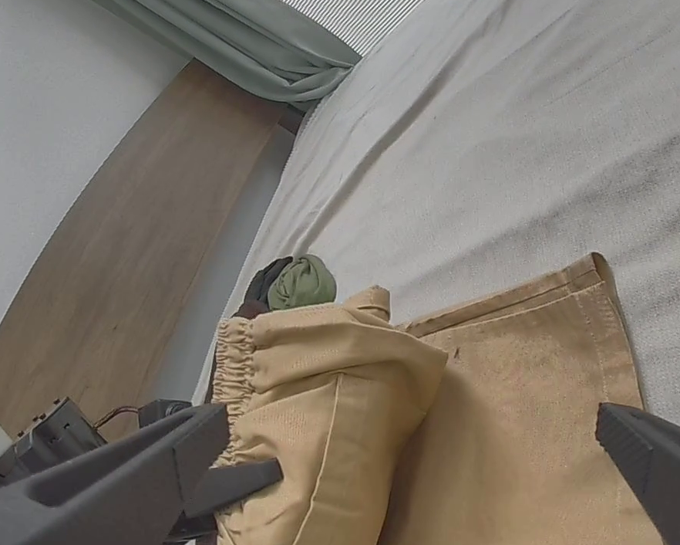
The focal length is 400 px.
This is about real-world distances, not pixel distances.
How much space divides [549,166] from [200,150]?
1152 mm

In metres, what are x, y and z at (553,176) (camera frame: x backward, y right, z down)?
(-0.291, 0.176, -0.076)

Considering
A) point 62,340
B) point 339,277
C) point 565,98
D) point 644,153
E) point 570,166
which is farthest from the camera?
point 62,340

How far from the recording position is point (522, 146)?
342 millimetres

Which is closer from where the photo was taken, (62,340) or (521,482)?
(521,482)

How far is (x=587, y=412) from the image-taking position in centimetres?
20.1

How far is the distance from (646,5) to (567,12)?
12.2cm

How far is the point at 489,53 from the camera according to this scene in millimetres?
480

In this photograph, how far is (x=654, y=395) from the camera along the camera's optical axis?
169 mm

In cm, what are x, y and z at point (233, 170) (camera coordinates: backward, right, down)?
(-125.7, -35.0, -31.7)

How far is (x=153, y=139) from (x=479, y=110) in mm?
1053

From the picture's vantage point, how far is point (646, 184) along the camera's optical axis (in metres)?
0.211

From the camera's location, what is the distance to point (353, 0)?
1.132m

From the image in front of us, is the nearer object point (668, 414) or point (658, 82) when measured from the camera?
point (668, 414)

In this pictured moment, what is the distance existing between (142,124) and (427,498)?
1255 millimetres

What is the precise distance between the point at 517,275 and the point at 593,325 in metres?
0.085

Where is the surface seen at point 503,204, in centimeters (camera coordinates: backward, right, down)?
(-33.4, 14.6, -5.9)

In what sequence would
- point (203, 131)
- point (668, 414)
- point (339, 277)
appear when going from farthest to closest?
point (203, 131), point (339, 277), point (668, 414)

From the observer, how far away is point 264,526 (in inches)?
7.49

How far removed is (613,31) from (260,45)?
1.188 meters

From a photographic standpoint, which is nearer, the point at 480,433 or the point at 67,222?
the point at 480,433

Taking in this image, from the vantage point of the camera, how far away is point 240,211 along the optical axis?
125.1cm

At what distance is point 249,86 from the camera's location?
128.8 centimetres
